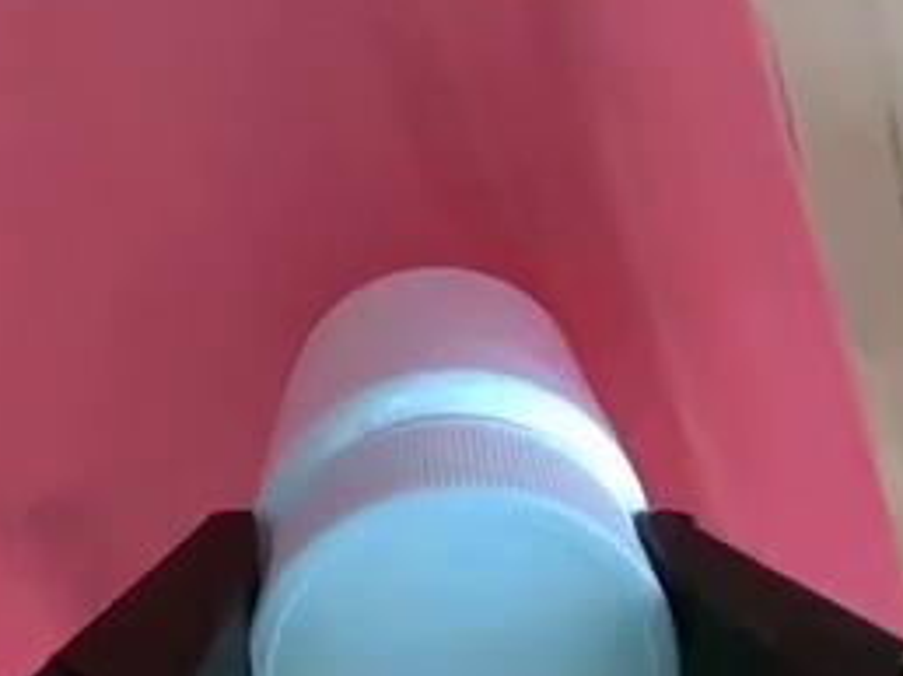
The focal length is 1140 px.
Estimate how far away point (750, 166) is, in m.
0.158
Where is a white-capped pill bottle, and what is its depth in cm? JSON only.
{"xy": [449, 590], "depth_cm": 8.7}
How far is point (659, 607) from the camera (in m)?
0.089
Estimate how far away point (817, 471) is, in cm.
16.8
